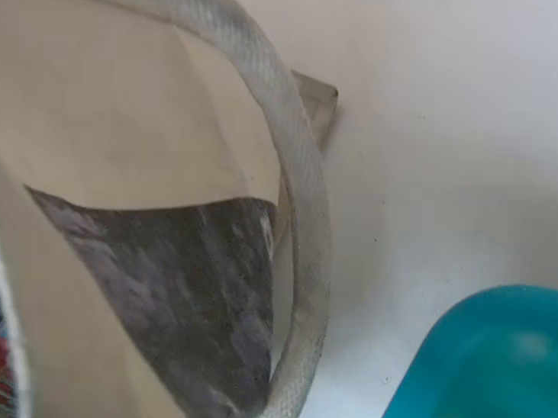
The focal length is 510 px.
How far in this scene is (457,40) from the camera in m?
0.339

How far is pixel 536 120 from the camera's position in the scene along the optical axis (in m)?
0.289

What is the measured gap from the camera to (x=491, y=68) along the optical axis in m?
0.318

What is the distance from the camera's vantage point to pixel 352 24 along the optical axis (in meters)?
0.390

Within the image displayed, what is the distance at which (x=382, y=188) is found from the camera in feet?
1.039

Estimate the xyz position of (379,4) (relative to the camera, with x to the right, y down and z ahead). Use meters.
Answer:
(0.079, -0.146, 0.385)

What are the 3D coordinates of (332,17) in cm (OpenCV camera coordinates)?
(4.5, -14.1, 40.2)

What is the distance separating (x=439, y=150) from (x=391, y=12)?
124 millimetres

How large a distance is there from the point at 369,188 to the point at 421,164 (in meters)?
0.035

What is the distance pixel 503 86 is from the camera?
30.9 cm

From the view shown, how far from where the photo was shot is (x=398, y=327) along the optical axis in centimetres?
27.5

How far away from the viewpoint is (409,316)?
275mm

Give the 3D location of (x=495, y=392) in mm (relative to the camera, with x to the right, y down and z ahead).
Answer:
(74, 58, 166)

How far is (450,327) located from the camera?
0.524 ft
